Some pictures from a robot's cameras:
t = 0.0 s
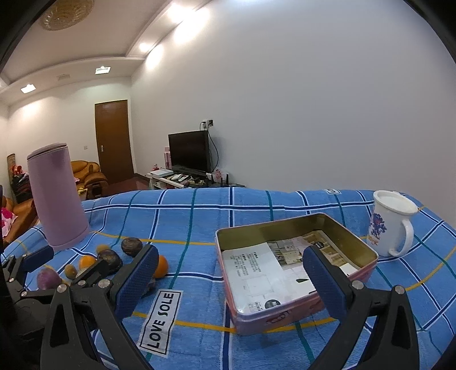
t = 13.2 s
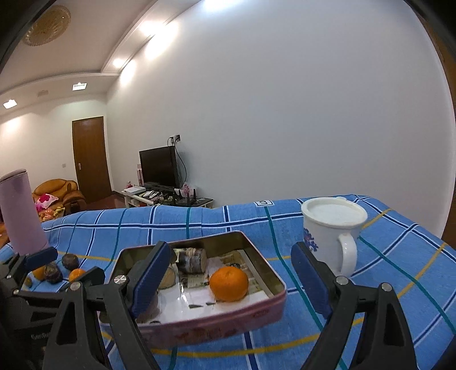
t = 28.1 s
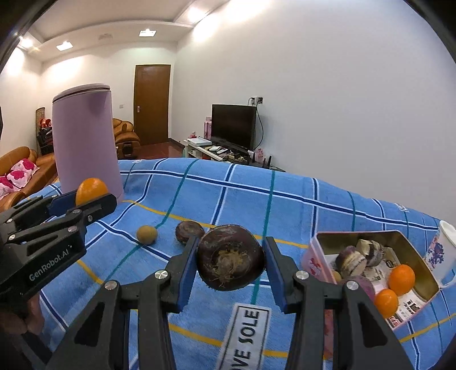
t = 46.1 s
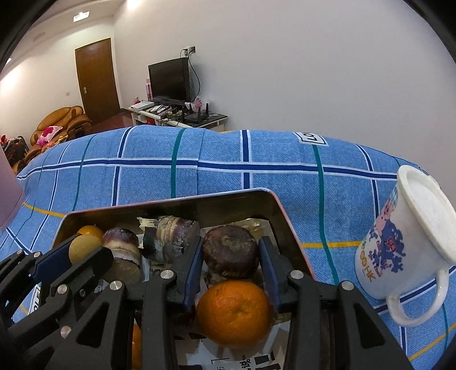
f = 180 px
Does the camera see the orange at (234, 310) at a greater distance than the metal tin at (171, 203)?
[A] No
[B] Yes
A
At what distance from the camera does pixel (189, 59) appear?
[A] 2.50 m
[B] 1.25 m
B
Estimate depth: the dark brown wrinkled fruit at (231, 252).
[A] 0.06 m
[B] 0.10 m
B
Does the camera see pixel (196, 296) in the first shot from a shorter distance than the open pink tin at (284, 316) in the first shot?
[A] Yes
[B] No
B
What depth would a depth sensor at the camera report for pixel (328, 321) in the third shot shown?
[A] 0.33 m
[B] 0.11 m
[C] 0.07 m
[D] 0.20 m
B
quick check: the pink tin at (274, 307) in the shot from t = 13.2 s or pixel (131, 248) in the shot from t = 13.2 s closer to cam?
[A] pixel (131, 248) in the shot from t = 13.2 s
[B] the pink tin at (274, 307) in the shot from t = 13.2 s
B
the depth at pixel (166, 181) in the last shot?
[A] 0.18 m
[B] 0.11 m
A
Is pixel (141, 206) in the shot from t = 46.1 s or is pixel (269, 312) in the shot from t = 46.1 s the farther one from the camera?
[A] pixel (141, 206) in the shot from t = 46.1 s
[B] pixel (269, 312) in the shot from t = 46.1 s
A
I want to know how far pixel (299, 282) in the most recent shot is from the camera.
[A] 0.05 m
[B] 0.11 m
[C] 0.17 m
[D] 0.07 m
D
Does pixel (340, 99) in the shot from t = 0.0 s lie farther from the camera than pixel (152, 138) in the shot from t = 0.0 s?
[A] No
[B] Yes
A
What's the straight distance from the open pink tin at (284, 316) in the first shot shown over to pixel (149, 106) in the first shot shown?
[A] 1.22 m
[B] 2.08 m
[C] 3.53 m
C
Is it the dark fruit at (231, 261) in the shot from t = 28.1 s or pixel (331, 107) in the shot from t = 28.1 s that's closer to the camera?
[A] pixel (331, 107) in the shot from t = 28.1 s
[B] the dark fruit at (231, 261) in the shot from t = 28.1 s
B
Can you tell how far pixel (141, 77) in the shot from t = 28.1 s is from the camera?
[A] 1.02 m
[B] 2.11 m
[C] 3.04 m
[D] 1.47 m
C
